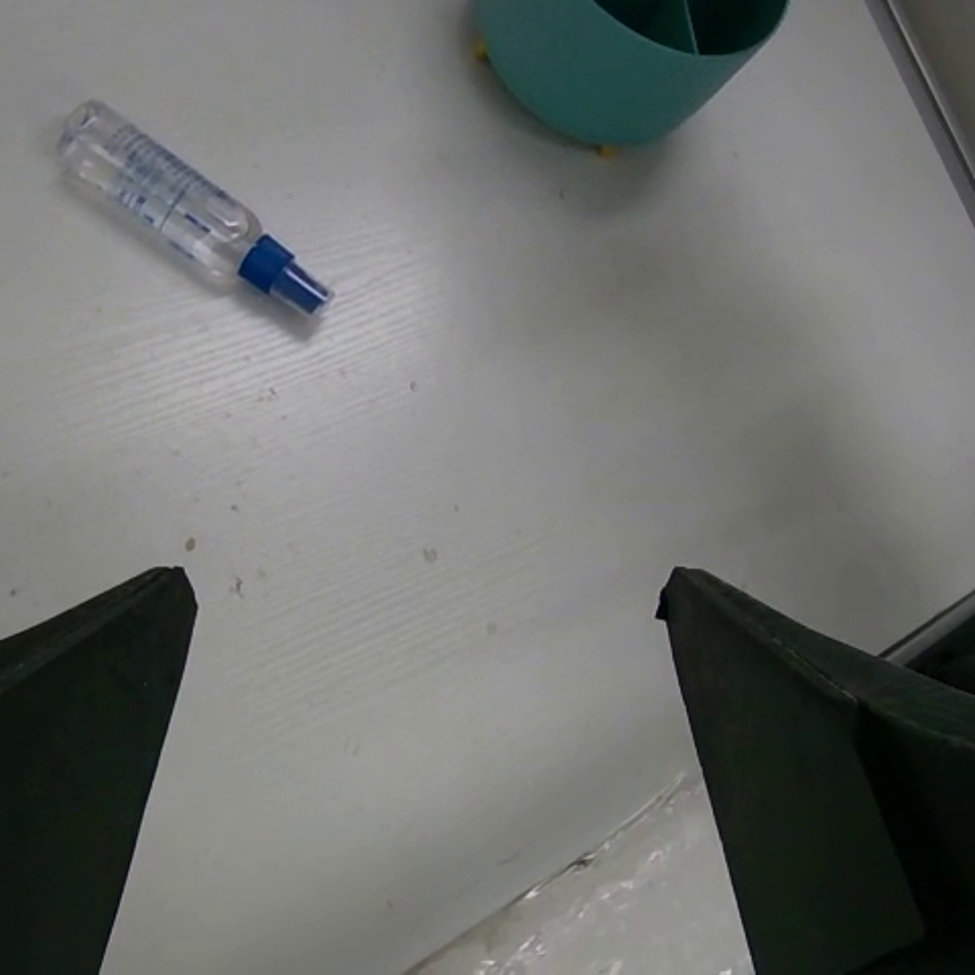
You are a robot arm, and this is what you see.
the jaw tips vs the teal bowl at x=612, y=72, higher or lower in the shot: lower
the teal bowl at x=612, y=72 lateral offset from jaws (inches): right by 3.2
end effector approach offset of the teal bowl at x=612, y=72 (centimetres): 32.0
